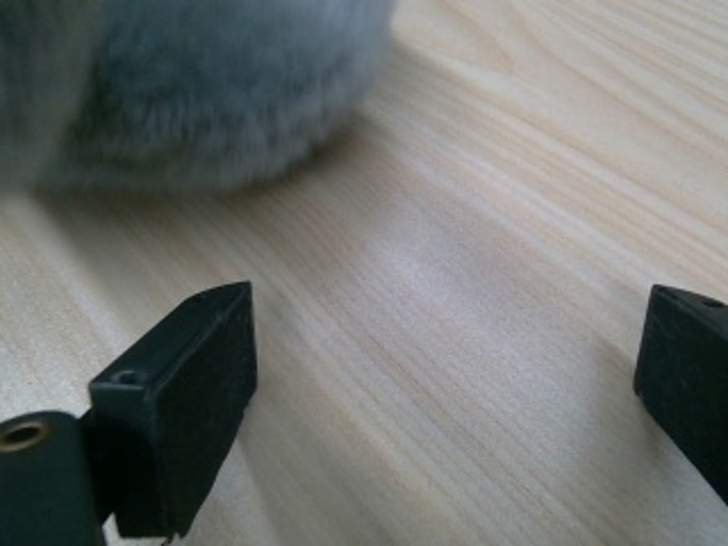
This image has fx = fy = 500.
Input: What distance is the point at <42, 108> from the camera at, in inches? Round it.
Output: ~4 in.
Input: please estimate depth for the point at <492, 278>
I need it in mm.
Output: ~114 mm.
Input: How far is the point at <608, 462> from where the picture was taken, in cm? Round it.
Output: ~9 cm.
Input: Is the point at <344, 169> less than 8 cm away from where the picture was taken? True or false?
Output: False.
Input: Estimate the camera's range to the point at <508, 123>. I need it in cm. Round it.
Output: ~14 cm.
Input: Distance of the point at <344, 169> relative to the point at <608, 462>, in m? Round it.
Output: ~0.09 m.
